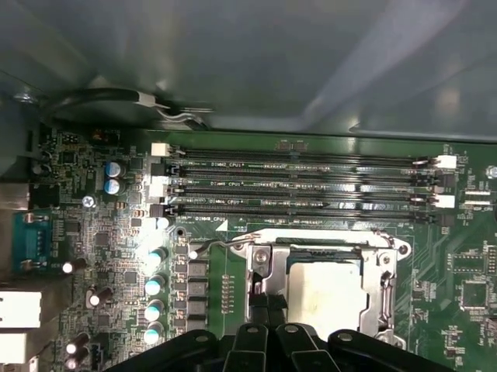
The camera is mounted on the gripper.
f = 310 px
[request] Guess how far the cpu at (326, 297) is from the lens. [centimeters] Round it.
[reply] It's roughly 17 centimeters from the lens.
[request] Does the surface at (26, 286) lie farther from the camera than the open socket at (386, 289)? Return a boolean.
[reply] False
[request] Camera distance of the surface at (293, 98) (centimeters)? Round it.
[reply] Depth: 12 centimeters.
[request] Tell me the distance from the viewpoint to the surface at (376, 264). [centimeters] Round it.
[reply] That's 17 centimeters.
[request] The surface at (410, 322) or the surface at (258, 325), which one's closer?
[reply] Should be the surface at (258, 325).
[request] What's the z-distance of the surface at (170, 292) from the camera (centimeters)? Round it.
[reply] About 17 centimeters.
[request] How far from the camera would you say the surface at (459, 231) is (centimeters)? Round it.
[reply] Close to 18 centimeters.
